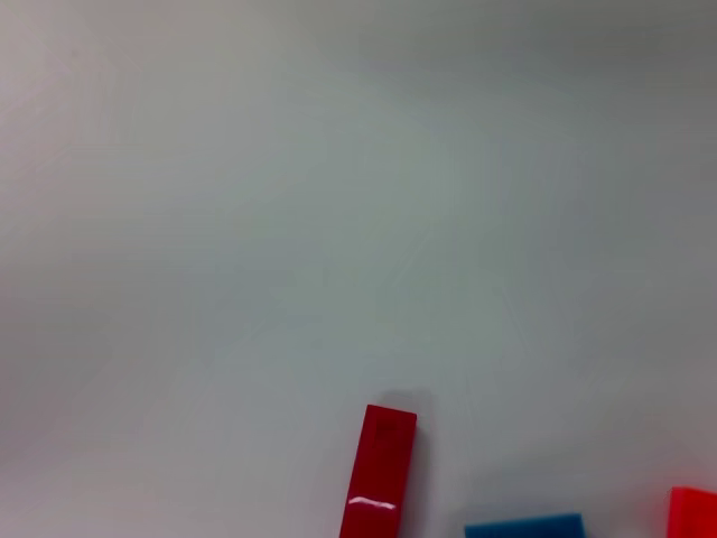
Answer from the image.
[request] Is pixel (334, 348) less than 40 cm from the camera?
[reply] Yep.
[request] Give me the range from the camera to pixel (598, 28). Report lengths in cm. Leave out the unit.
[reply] 23.7
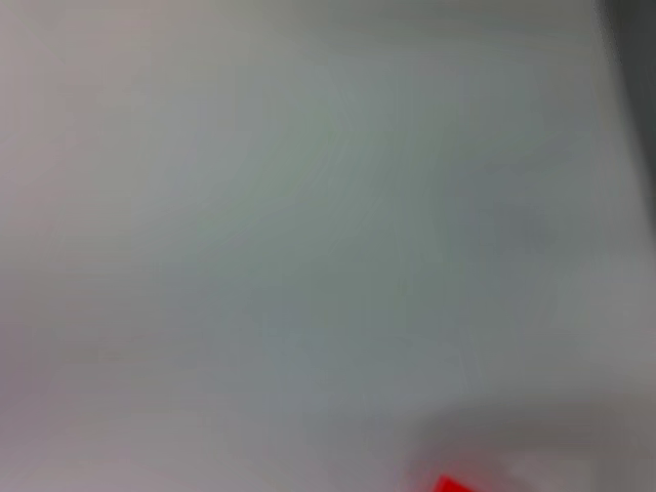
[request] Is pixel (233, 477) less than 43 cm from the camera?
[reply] Yep.
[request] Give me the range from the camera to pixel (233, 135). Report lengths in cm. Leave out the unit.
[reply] 22.5
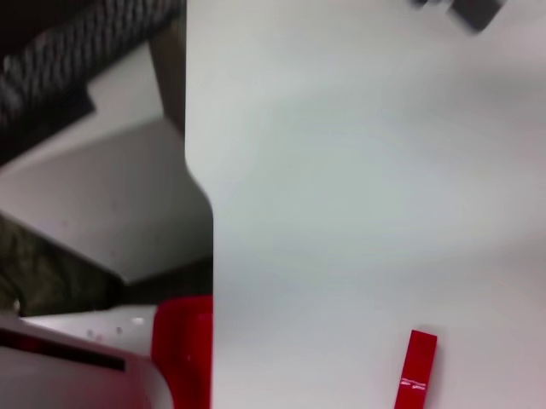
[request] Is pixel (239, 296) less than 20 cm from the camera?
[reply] Nope.
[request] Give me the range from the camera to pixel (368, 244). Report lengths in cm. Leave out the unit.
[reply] 35.6
